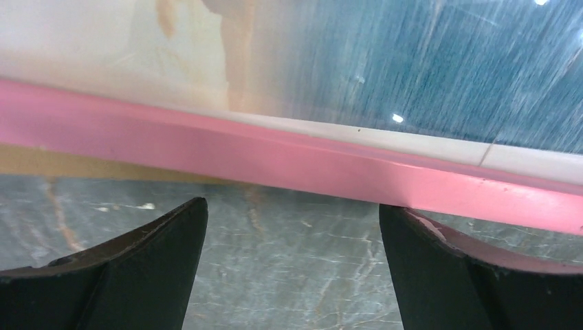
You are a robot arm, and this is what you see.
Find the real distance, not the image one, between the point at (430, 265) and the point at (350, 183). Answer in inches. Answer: ~1.7 in
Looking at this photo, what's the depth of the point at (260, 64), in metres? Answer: ~0.113 m
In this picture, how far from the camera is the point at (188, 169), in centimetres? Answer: ~12.1 cm
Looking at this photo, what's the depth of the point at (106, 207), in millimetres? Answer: ~157 mm
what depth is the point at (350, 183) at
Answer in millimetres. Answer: ~124 mm
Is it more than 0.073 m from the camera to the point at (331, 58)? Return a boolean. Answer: true
